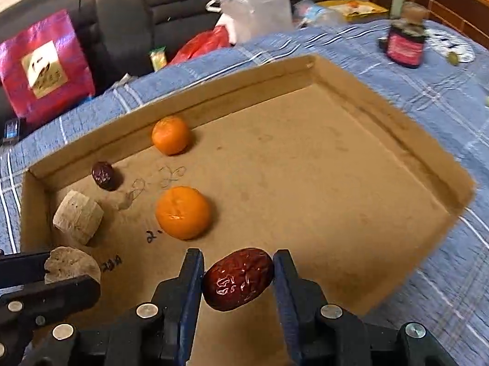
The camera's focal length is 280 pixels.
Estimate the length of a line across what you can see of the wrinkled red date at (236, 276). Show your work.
Actual size ~ 2.2 cm
Edge pixels: (224, 256), (251, 301)
Size in pixels = sqrt((251 - 224)**2 + (301 - 256)**2) = 52 px
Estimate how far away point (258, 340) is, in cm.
14.3
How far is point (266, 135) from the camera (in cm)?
24.1
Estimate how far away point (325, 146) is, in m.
0.230
